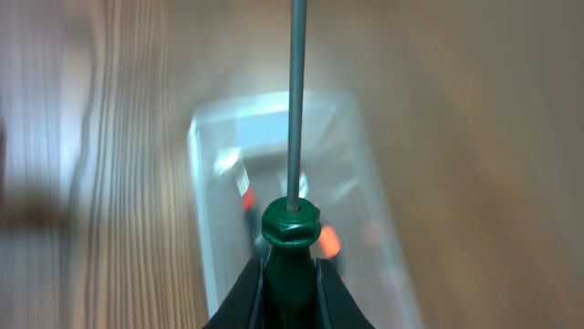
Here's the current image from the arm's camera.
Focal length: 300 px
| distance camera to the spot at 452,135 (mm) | 475 |
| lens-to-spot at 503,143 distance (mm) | 482 |
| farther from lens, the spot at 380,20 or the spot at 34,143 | spot at 380,20 |
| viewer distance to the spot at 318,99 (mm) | 461 |
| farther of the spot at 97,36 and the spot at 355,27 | spot at 355,27 |
